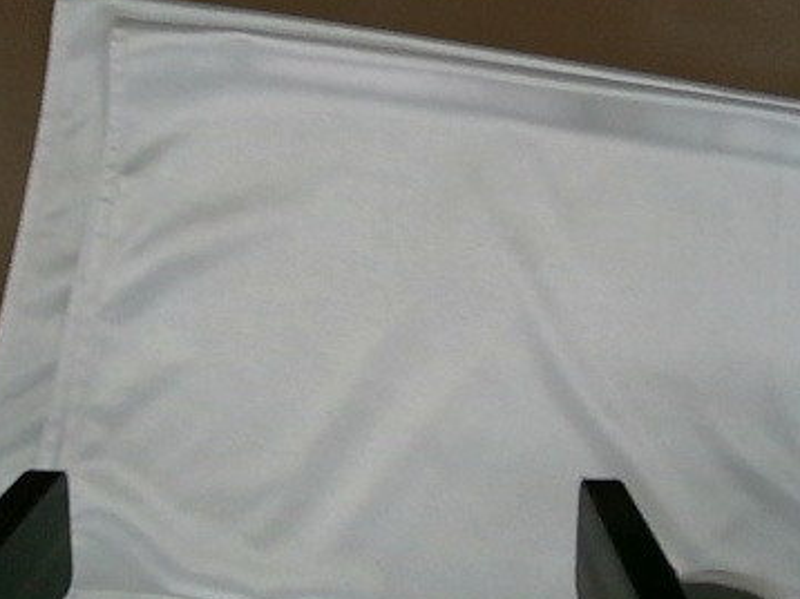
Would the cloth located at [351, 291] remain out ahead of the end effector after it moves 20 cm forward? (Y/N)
Y.
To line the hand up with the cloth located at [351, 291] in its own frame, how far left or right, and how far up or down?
Left by 0.8 cm, down by 3.5 cm.
